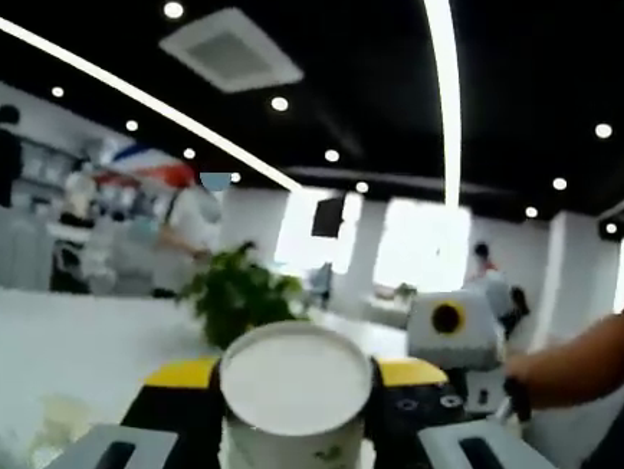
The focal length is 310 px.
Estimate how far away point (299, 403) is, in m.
0.082
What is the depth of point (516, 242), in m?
3.930
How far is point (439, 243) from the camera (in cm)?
458.0
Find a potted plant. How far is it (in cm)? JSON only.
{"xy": [235, 295], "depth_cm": 74.0}
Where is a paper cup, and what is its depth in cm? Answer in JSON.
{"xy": [295, 381], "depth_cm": 9.0}
